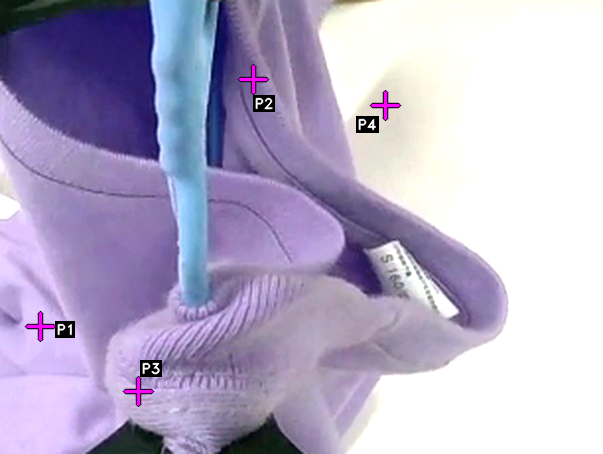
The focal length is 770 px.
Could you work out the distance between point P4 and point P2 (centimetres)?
Straight line: 34.5 centimetres.

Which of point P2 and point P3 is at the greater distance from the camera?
Point P2, I'd say.

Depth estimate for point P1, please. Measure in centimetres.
About 37.5 centimetres.

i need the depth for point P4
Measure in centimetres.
50.5 centimetres.

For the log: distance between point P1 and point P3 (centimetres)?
~29.3 centimetres

